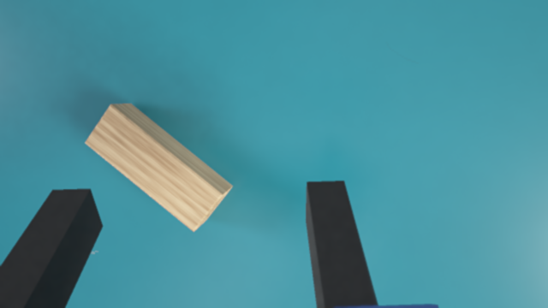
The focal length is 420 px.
<question>What depth does the camera see the spot at pixel (109, 262) at?</question>
<answer>7.7 inches</answer>
<question>Estimate the distance between the camera and the block @ (158, 164).</question>
<answer>6.6 inches</answer>
<question>What distance separates the spot at pixel (199, 172) from the camera?</question>
<answer>6.7 inches</answer>
